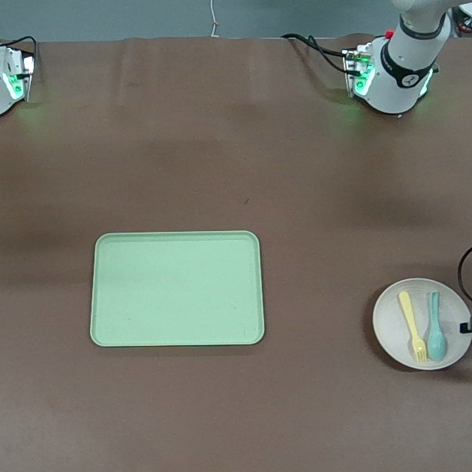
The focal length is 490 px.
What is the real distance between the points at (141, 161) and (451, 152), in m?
0.779
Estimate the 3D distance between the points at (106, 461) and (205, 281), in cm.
43.5
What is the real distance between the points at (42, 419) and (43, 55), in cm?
96.9
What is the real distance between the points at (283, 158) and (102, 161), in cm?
45.6
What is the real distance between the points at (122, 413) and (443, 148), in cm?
100.9
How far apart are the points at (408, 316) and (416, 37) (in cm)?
60.3
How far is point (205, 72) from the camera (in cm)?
133.9
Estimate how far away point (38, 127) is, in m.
1.291
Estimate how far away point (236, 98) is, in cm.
129.8
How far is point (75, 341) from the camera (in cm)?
109.0
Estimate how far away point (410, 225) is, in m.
1.172
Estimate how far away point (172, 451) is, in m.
1.006
